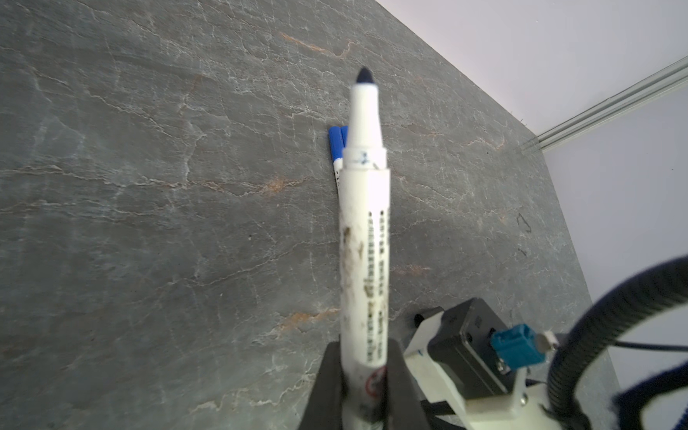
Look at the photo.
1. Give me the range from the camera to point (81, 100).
Approx. 16.8 centimetres
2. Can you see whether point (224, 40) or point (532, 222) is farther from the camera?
Point (532, 222)
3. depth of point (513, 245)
Approx. 41.2 centimetres
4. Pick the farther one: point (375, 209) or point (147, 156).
Point (147, 156)
